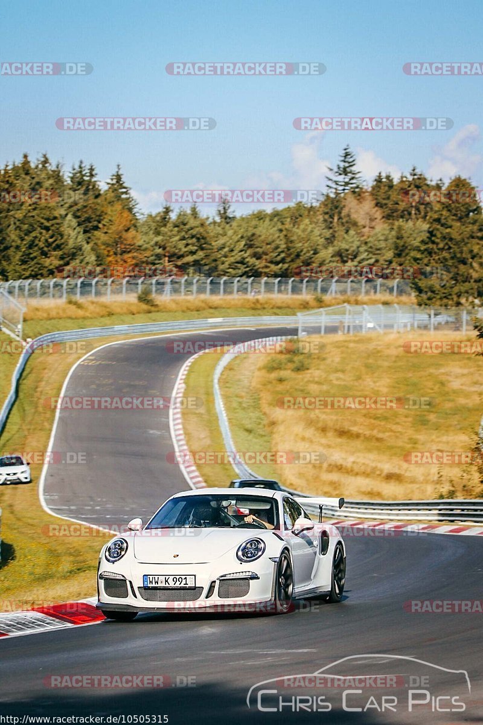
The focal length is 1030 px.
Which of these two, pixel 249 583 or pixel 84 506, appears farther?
pixel 84 506

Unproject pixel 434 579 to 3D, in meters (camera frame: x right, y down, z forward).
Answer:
(2.61, 2.92, 13.91)

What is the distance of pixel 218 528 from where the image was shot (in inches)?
412

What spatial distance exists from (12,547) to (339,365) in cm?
3423

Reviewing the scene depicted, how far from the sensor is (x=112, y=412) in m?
42.3

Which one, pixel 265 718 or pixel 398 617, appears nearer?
pixel 265 718

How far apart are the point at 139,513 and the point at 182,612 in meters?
16.6

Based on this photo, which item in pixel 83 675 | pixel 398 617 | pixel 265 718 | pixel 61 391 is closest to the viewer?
pixel 265 718

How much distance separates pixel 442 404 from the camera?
151 ft

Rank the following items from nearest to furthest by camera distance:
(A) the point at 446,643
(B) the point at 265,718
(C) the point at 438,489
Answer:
1. (B) the point at 265,718
2. (A) the point at 446,643
3. (C) the point at 438,489

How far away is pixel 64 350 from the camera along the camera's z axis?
52812mm

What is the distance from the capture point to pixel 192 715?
5.86 meters

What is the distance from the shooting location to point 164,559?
976cm

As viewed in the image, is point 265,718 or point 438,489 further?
point 438,489

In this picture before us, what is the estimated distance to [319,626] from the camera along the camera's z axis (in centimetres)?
953

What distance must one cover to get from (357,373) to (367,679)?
147ft

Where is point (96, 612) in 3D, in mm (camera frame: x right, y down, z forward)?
(-1558, 2678, 11047)

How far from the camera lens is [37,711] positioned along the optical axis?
592 cm

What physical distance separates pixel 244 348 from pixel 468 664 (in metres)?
47.8

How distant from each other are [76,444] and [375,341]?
24.1 meters

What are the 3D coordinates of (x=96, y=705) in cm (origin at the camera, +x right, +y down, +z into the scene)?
(-85, 203, 609)

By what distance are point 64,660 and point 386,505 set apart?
21633 millimetres

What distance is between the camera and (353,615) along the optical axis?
10.4 metres
